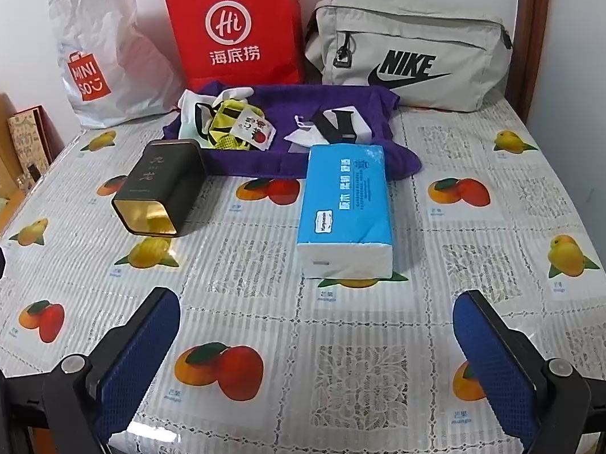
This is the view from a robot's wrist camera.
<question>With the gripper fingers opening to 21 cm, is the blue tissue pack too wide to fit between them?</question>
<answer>no</answer>
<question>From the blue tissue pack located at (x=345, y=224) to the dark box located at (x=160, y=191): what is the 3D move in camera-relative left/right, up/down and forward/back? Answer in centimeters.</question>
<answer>20.4 left, 3.1 up, 4.9 forward</answer>
